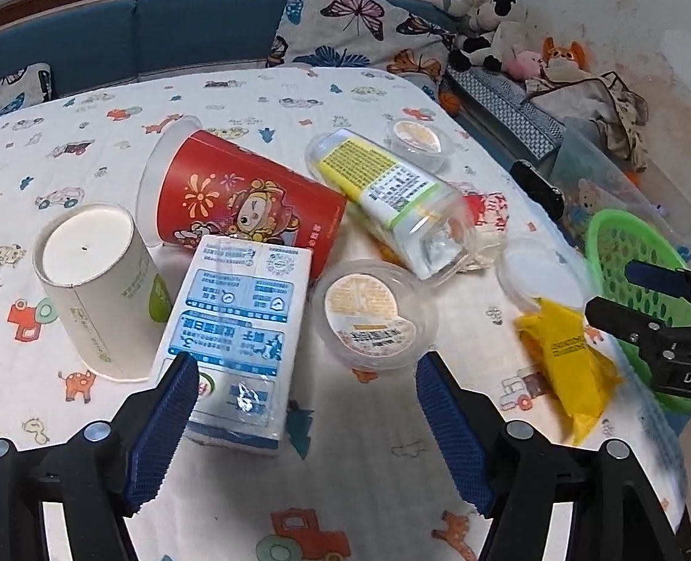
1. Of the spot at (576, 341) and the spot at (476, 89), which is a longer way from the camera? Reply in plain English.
The spot at (476, 89) is deeper.
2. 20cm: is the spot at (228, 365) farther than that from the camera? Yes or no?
No.
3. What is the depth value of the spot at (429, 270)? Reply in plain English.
It's about 21.2cm away.
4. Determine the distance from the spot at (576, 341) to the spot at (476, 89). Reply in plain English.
approx 116.4cm
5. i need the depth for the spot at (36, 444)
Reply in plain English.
13.8cm from the camera.
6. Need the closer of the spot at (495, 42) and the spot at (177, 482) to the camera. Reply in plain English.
The nearer one is the spot at (177, 482).
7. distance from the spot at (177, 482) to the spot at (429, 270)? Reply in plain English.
Just about 17.7cm.
